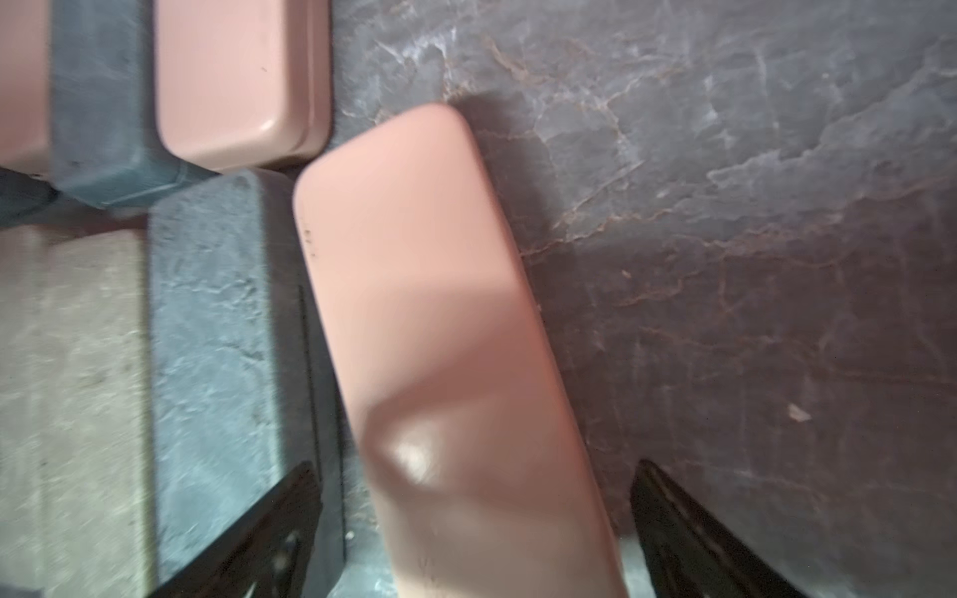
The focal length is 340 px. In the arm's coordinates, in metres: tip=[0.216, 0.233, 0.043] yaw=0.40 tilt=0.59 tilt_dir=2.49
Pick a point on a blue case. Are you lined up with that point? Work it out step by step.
Blue case: at (223, 336)
Where the gripper would land: (480, 477)
Offset right in the picture ≈ -0.097 m
Offset up in the picture ≈ 0.037 m
Picture right, in the arm's axes = (cos(yaw), sin(yaw)) = (cos(0.40), sin(0.40)) = (0.921, 0.389)
Picture up, in the arm's axes = (-sin(yaw), cos(yaw)) = (-0.389, 0.921)
Move = offset right × picture right + offset up × picture up = -0.097 × (0.921, 0.389) + 0.037 × (-0.389, 0.921) = (-0.104, -0.004) m
New position = tip + move = (0.216, 0.233) + (-0.104, -0.004) = (0.112, 0.229) m
Distance to move = √((-0.104)² + (-0.004)²) = 0.104 m
Lined up (within 0.02 m)? 0.104 ≥ 0.02, so no
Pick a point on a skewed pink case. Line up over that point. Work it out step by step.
Skewed pink case: at (425, 290)
Where the gripper would land: (480, 477)
Offset right in the picture ≈ -0.019 m
Offset up in the picture ≈ 0.053 m
Picture right, in the arm's axes = (cos(yaw), sin(yaw)) = (cos(0.40), sin(0.40)) = (0.921, 0.389)
Picture up, in the arm's axes = (-sin(yaw), cos(yaw)) = (-0.389, 0.921)
Move = offset right × picture right + offset up × picture up = -0.019 × (0.921, 0.389) + 0.053 × (-0.389, 0.921) = (-0.038, 0.041) m
New position = tip + move = (0.216, 0.233) + (-0.038, 0.041) = (0.178, 0.274) m
Distance to move = √((-0.038)² + 0.041²) = 0.056 m
Already lined up (within 0.02 m)? 0.056 ≥ 0.02, so no
